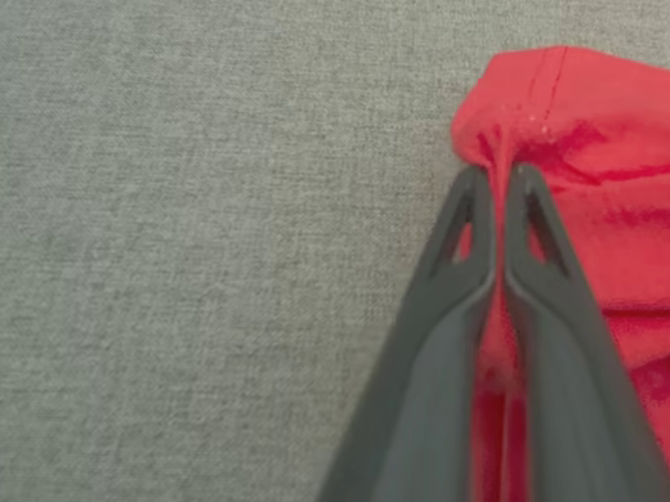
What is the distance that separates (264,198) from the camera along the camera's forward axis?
6.17 inches

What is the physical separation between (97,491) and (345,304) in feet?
0.18

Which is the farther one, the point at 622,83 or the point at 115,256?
the point at 115,256

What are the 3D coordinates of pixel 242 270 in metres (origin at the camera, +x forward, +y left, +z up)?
(0.149, 0.019, -0.004)

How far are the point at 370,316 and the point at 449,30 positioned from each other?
0.09m

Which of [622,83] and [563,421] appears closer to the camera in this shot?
[563,421]

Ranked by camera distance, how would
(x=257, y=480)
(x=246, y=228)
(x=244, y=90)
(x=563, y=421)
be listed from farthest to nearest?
(x=244, y=90), (x=246, y=228), (x=257, y=480), (x=563, y=421)

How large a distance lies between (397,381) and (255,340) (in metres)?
0.08

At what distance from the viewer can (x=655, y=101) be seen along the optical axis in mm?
128

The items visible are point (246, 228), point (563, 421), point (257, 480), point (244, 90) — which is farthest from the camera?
point (244, 90)

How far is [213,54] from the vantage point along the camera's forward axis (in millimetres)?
183

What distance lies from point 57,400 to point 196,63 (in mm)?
92

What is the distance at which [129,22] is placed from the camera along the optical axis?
0.19 m

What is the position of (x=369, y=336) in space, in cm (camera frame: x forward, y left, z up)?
(13.9, -0.8, -1.8)

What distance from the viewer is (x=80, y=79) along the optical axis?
18.2 centimetres

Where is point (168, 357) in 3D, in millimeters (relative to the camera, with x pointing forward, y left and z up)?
(142, 32, -21)

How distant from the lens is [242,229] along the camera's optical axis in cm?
15.3

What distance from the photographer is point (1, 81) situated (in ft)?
0.61

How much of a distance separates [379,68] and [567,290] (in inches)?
4.55

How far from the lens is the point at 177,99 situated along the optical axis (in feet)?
0.57

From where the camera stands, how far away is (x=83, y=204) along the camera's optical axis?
0.530 ft

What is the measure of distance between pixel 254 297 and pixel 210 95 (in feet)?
0.20

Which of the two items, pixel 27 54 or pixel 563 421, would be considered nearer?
pixel 563 421
